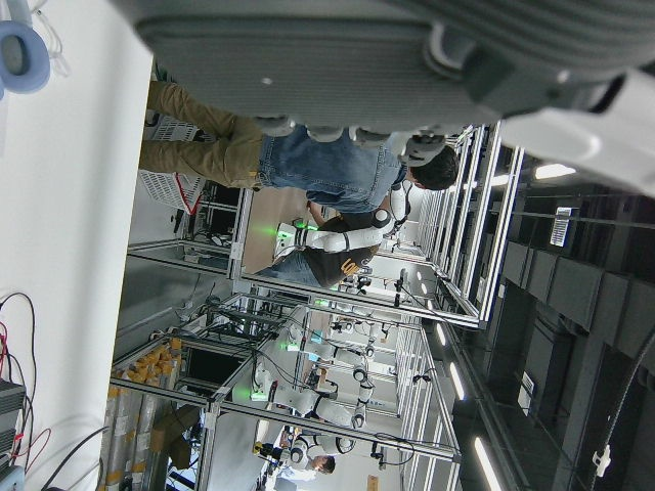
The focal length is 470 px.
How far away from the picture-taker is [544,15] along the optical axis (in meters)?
0.07

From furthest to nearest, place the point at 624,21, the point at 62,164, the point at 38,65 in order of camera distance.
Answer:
the point at 62,164, the point at 38,65, the point at 624,21

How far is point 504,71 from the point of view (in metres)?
0.09

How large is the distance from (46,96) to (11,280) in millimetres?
341

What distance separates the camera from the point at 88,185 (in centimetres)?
95.2

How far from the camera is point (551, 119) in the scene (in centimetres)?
10.0

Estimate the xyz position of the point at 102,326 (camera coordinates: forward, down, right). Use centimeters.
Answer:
(103.6, 18.3, -49.6)

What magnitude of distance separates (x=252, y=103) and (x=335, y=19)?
3.6cm

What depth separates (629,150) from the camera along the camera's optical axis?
10.2 centimetres

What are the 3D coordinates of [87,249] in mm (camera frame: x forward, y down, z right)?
(973, 12, -497)

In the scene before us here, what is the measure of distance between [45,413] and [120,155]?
21.63 inches

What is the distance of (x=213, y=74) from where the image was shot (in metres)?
0.11

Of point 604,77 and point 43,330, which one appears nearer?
point 604,77

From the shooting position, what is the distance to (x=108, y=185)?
989 millimetres

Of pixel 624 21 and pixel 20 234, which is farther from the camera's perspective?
pixel 20 234

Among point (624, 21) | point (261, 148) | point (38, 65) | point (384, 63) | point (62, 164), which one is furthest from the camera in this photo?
point (261, 148)

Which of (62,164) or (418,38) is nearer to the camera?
(418,38)

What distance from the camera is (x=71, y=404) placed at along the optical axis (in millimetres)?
1000

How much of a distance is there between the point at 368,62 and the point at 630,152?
0.06m

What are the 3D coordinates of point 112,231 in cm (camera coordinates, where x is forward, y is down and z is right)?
(101.6, -2.5, -46.6)

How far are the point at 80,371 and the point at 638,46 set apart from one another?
1138 mm

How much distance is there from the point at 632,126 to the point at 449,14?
4.8 cm

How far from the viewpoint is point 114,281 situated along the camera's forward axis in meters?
1.04
